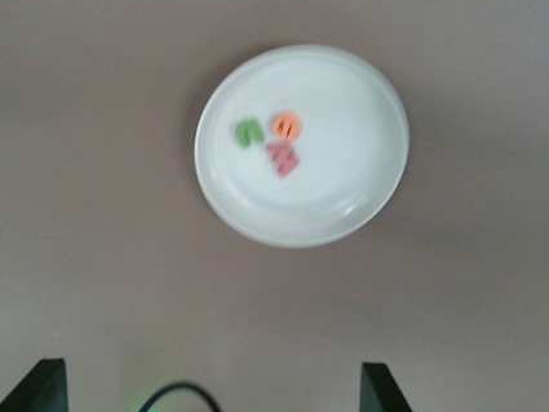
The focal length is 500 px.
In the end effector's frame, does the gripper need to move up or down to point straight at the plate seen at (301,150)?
Up
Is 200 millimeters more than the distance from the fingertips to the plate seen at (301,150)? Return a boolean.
False
